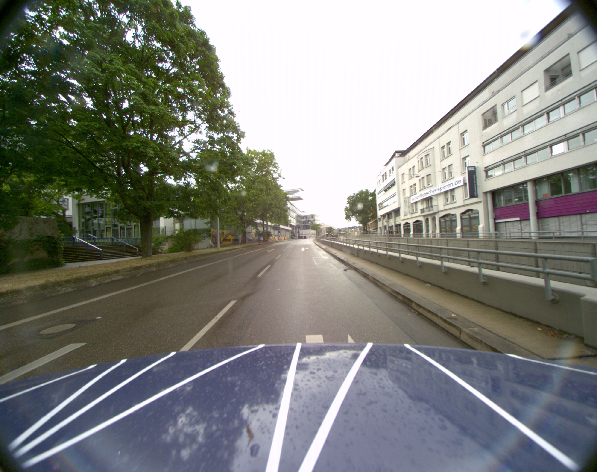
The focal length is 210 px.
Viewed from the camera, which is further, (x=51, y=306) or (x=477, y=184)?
(x=477, y=184)

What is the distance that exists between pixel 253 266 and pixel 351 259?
552cm

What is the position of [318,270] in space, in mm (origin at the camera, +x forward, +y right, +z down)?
(9771, 897, 1482)

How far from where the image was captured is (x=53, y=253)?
47.4ft

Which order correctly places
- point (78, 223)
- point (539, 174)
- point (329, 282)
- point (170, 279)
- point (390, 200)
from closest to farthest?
point (329, 282)
point (170, 279)
point (539, 174)
point (78, 223)
point (390, 200)

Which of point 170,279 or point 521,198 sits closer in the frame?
point 170,279

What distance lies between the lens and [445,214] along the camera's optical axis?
32591 millimetres

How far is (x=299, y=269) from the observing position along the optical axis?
33.4ft

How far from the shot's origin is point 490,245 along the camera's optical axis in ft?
40.9

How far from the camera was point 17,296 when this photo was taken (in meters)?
6.04

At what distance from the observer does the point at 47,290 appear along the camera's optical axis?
22.1 feet

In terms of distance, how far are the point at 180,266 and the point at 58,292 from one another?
620 cm

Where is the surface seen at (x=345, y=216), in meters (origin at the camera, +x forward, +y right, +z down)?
(79.09, 17.11, -8.29)

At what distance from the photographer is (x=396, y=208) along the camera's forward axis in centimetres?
4877

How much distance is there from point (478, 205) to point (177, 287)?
33.5 meters

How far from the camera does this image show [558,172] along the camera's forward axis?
59.9ft

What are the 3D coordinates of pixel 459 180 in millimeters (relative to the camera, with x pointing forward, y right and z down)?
(28885, 22079, -7979)

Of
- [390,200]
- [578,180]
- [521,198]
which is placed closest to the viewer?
[578,180]

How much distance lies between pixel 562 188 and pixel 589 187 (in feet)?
22.2

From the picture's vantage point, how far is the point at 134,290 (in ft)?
23.6

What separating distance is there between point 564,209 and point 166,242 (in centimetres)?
4066

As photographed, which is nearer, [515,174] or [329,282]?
[329,282]

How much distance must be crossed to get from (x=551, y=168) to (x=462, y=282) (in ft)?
82.5
